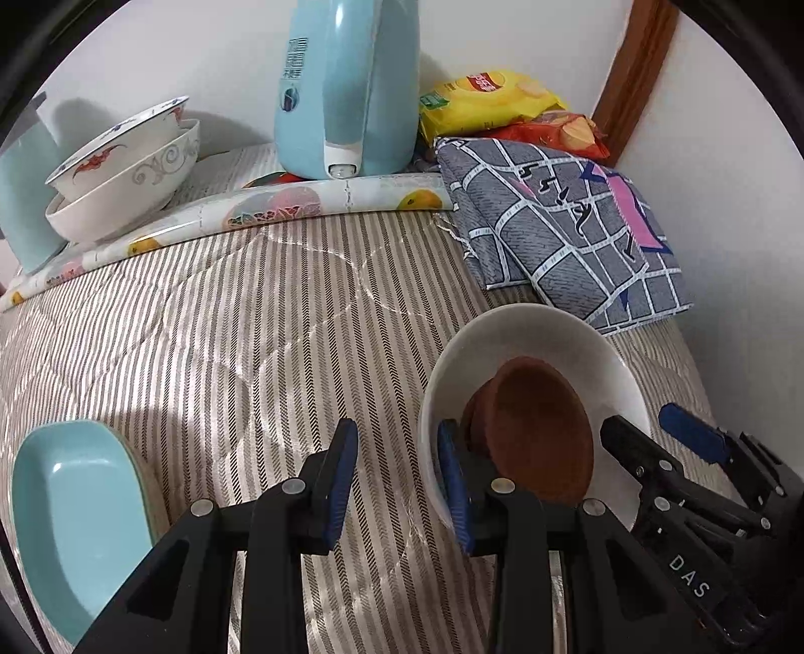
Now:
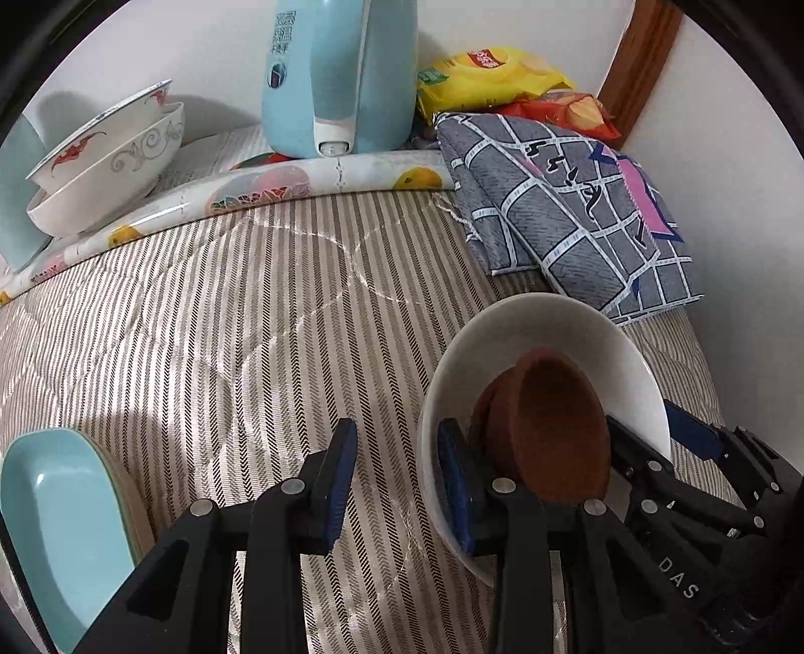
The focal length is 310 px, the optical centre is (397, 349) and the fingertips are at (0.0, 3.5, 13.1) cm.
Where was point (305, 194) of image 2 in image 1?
[316, 213]
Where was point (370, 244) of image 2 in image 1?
[375, 261]
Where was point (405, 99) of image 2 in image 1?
[408, 123]
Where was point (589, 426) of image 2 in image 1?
[574, 428]
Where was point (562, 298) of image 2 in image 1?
[547, 308]
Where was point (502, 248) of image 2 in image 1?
[496, 265]
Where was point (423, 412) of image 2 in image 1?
[422, 413]
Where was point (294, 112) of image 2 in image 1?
[305, 135]
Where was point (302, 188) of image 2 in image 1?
[313, 208]
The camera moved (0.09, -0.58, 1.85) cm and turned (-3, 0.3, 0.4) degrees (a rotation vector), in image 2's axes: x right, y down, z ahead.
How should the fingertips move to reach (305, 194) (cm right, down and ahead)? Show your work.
Same point in image 1: (316, 213)
Lens distortion: too large to triangulate
Depth by eye ~ 20.0 cm
Right of the camera ~ -6.7 cm
Down from the camera ~ -11.4 cm
From the fingertips = (right, down, depth) - fingertips = (-6.7, -11.4, 20.0) - (0.0, 3.5, 13.1) = (-6.7, -14.9, 6.9) cm
Between the fingers? no
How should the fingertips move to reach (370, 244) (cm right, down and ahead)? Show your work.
Same point in image 1: (375, 261)
Lens distortion: small
Corrected for the turn = (375, 261) rotated by (3, -0.3, -0.4) degrees = (372, 243)
Parallax in x = 372 - 370 = 2 px, too small to triangulate
Depth by eye ~ 19.6 cm
Right of the camera ~ -1.8 cm
Down from the camera ~ -6.9 cm
From the fingertips = (right, down, depth) - fingertips = (-1.8, -6.9, 19.6) - (0.0, 3.5, 13.1) = (-1.8, -10.4, 6.5) cm
Between the fingers? no
